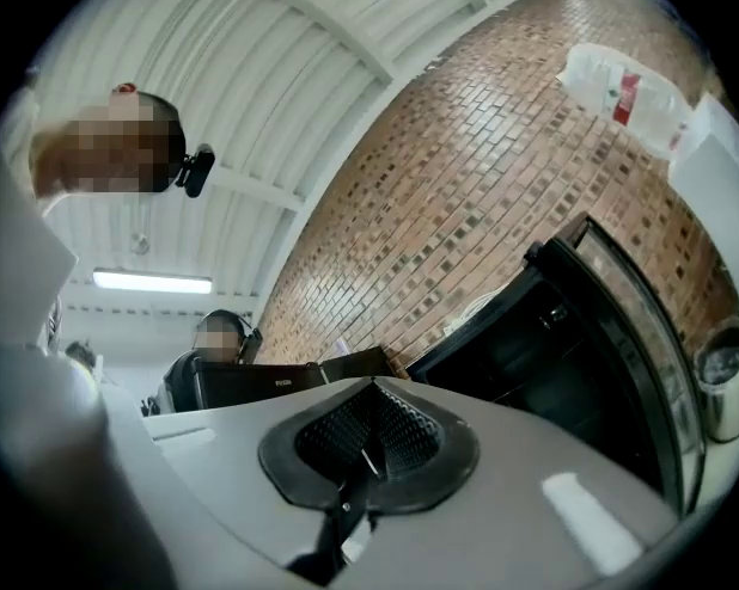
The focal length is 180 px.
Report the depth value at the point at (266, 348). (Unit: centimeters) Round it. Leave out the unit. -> 196
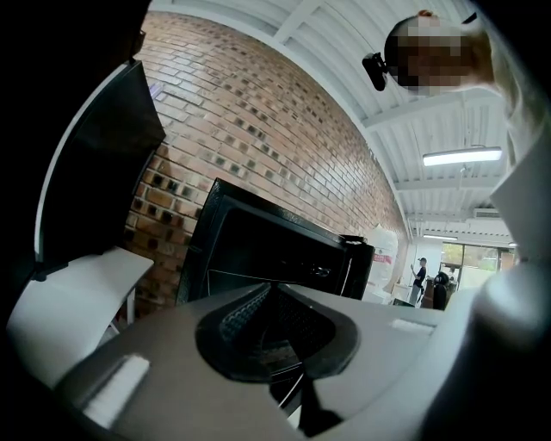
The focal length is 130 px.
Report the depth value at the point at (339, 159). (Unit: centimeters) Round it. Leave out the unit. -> 96
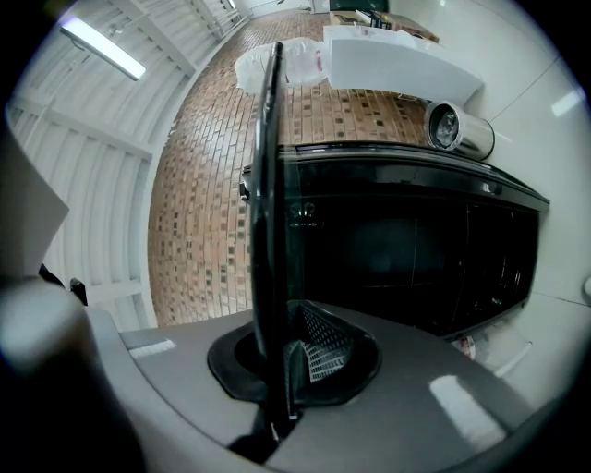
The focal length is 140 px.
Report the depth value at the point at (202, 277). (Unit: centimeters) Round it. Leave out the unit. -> 76
